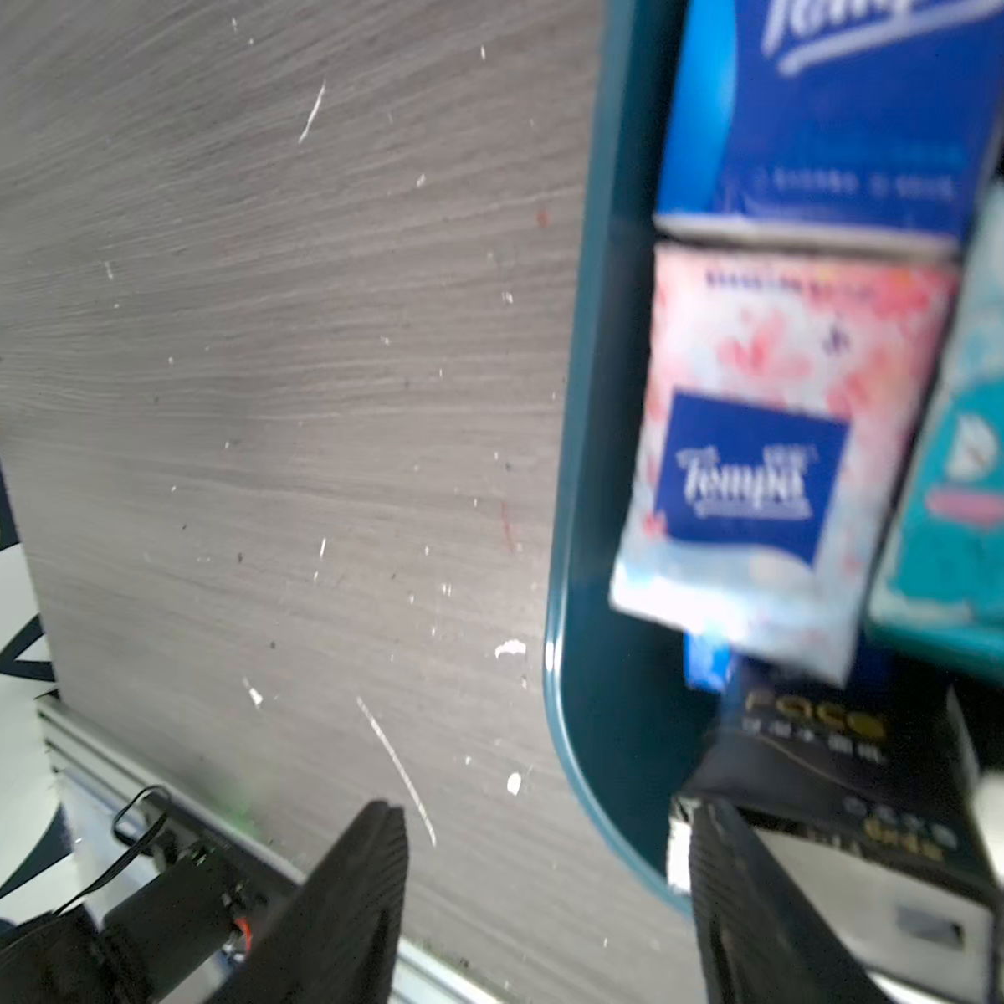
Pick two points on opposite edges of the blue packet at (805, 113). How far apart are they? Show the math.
Actual span ≈ 5.1 cm
Edge pixels: (674, 101), (1002, 131)
Span in the image = √((1002 - 674)² + (131 - 101)²) = 329 px
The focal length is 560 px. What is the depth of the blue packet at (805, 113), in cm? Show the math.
Distance = focal length × actual span / span in the image = 560 × 5.1 / 329 = 8.7 cm
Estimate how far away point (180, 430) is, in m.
0.331
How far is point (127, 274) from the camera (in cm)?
32.3
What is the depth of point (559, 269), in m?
0.187
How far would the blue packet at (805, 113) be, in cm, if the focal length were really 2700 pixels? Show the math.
Distance = focal length × actual span / span in the image = 2700 × 5.1 / 329 = 41.9 cm
